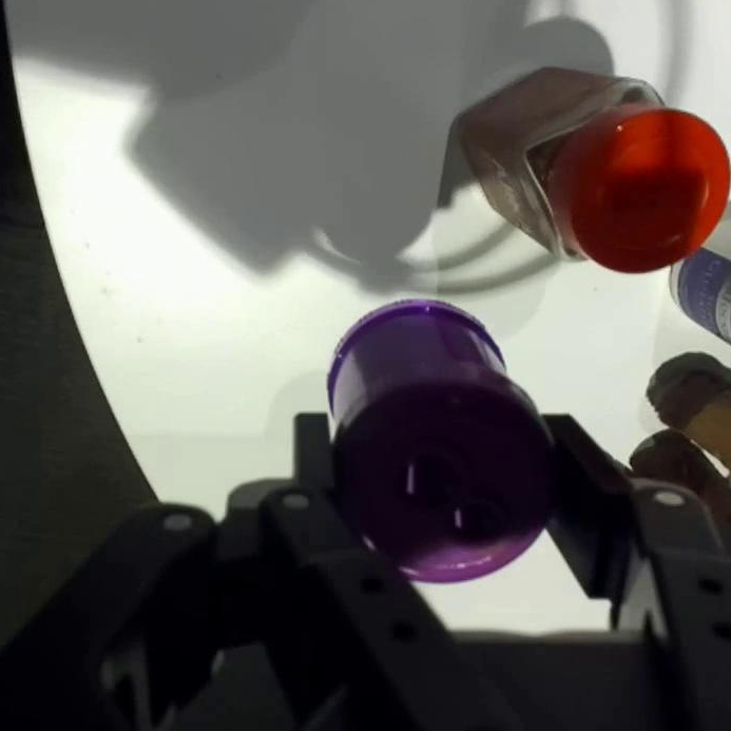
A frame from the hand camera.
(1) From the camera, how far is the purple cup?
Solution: roughly 5.6 in
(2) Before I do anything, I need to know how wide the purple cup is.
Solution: roughly 1.6 in
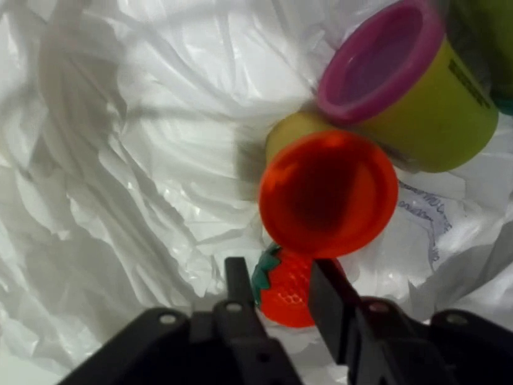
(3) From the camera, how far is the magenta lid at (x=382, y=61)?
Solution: roughly 6.5 in
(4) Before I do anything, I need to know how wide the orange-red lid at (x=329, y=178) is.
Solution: roughly 2.0 in
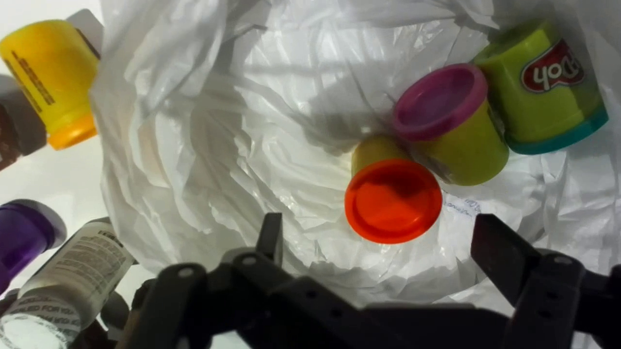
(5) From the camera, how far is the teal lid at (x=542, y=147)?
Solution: roughly 7.2 in
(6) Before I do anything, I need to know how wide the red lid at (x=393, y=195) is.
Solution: roughly 1.9 in
